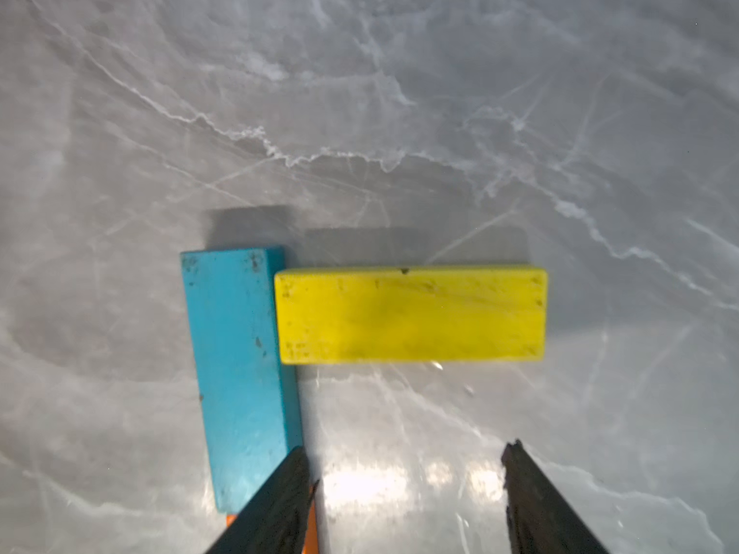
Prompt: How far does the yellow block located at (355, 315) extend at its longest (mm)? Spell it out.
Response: eighty-nine millimetres

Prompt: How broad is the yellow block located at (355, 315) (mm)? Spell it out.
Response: twenty-nine millimetres

